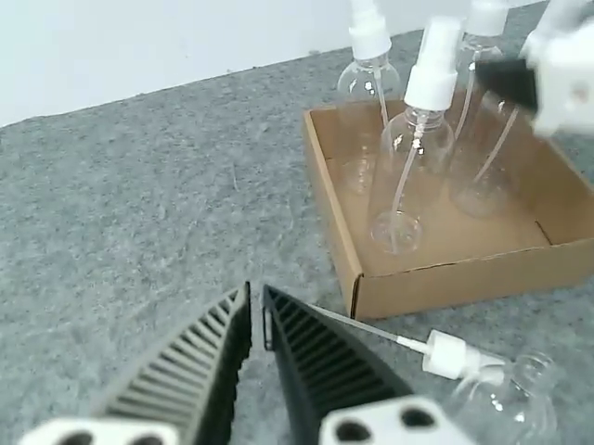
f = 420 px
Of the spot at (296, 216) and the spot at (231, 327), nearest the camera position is the spot at (231, 327).
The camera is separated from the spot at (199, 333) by 10.1 cm.
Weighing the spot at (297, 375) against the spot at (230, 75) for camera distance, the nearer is the spot at (297, 375).
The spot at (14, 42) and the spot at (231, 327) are 35.4 cm apart.
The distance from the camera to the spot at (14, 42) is 33.3 cm.
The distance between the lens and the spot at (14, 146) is 34.1 cm.
